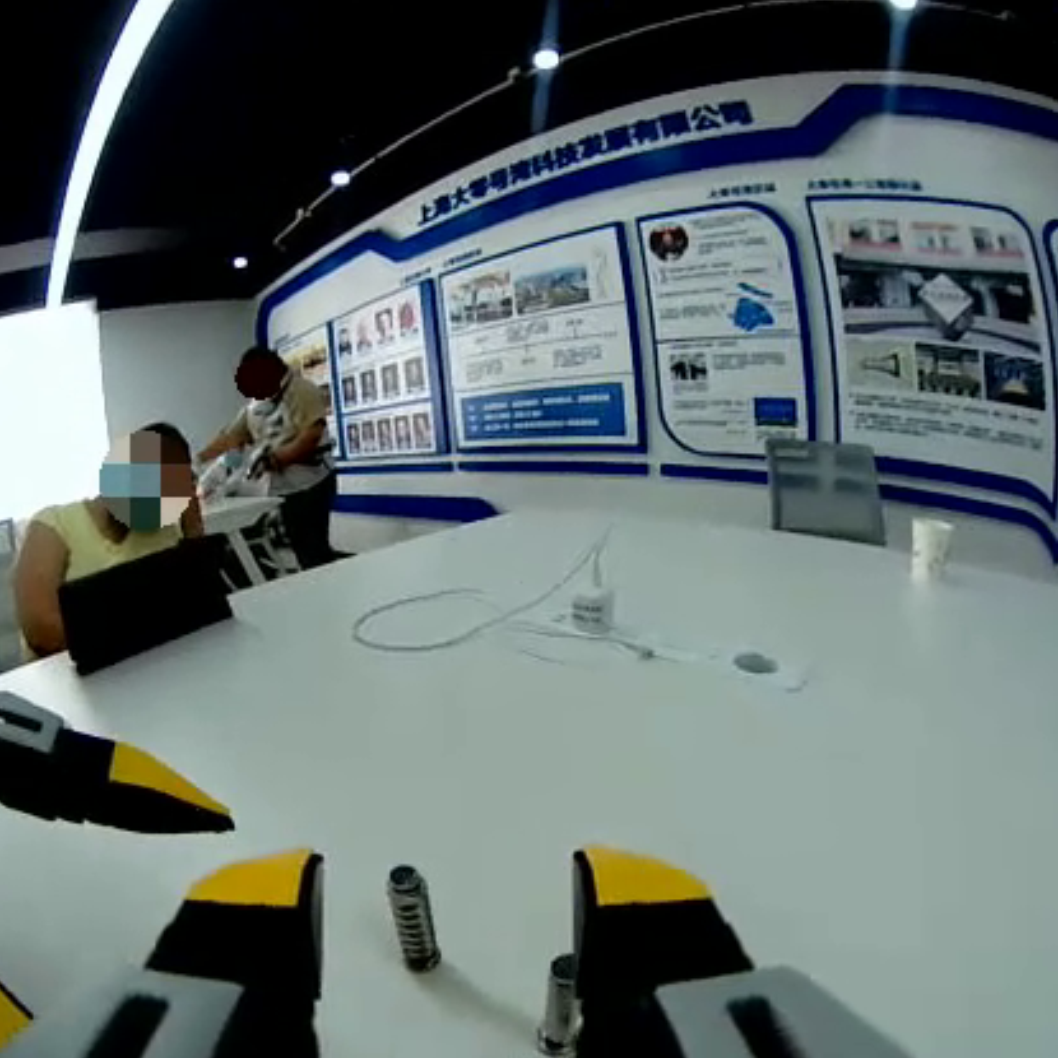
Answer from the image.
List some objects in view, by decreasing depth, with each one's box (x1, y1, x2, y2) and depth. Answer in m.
- gray office chair: [767, 438, 887, 546]; 1.428 m
- black laptop: [59, 538, 232, 676]; 0.566 m
- white power adapter: [571, 556, 614, 635]; 0.502 m
- silver metal cylinder: [388, 864, 441, 971]; 0.175 m
- silver metal cylinder: [538, 953, 579, 1055]; 0.140 m

